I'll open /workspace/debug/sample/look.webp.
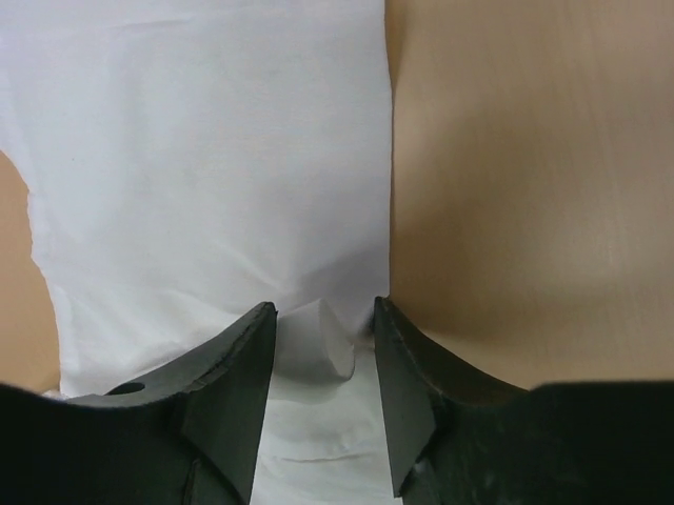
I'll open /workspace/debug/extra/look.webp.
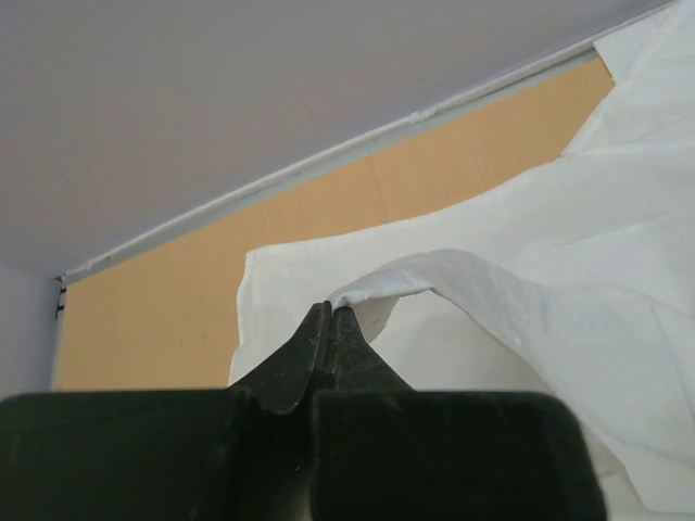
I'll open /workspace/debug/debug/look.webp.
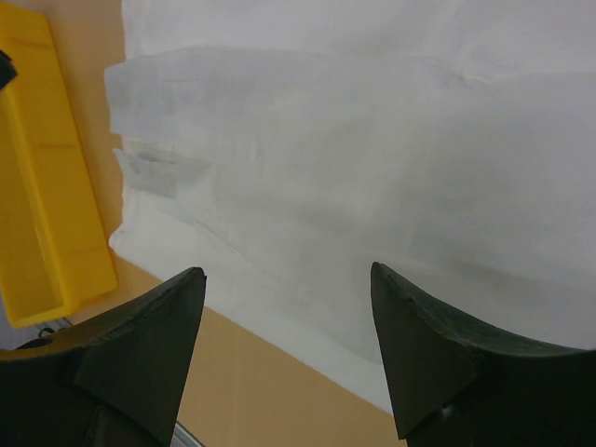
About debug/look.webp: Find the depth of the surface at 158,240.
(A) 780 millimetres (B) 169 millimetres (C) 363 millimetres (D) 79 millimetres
C
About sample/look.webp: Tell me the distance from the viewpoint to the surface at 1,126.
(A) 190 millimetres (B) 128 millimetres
A
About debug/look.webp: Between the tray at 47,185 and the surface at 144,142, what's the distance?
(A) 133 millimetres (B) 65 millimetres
A
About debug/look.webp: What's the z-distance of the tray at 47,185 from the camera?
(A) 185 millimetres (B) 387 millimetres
B
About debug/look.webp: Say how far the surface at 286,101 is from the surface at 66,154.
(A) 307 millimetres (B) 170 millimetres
A
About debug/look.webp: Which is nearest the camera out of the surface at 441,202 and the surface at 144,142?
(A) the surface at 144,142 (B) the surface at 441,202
B
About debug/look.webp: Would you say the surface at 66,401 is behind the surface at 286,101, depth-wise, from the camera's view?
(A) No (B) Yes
A
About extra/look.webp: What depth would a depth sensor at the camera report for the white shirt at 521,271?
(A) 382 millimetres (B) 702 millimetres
A
